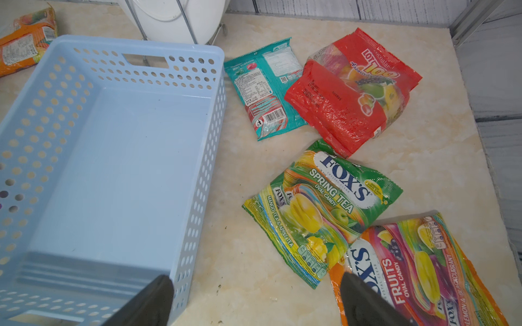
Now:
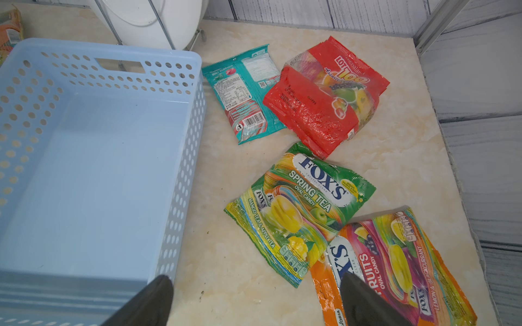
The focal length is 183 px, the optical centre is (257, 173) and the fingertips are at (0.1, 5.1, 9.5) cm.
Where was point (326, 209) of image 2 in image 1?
[348, 210]
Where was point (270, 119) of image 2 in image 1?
[291, 116]
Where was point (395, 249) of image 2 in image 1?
[422, 256]
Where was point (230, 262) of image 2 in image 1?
[247, 258]
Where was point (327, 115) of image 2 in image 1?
[352, 112]
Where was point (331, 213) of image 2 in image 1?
[353, 214]
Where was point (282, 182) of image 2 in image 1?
[302, 180]
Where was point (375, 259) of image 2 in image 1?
[399, 265]
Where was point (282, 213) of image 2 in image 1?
[301, 212]
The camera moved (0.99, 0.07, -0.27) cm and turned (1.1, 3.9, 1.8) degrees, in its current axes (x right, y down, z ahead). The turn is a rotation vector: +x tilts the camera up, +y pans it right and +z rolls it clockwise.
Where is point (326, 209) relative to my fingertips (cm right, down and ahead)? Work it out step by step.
Match in image 1: (348, 210)
Lens distortion: small
With the camera's turn undone = (348, 210) rotated by (-1.1, -3.9, -1.8) degrees = (334, 210)
Disparity in x = 334 − 326 = 8 px, too small to triangulate
Depth ≈ 24.8 cm
Right of the camera ≈ 9.4 cm
Down from the camera ≈ 4.5 cm
Offset = (right, down, depth) − fingertips = (9.4, 4.5, 24.8) − (0.1, 5.1, 9.5) = (9.3, -0.6, 15.3) cm
Between the fingers? no
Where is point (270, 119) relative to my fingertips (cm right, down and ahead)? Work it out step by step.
Match in image 1: (291, 116)
Lens distortion: small
With the camera's turn undone = (291, 116) rotated by (-1.1, -3.9, -1.8) degrees = (276, 120)
Disparity in x = 276 − 270 = 6 px, too small to triangulate
Depth ≈ 29.9 cm
Right of the camera ≈ 2.2 cm
Down from the camera ≈ -8.2 cm
Offset = (right, down, depth) − fingertips = (2.2, -8.2, 29.9) − (0.1, 5.1, 9.5) = (2.1, -13.3, 20.4) cm
Between the fingers? no
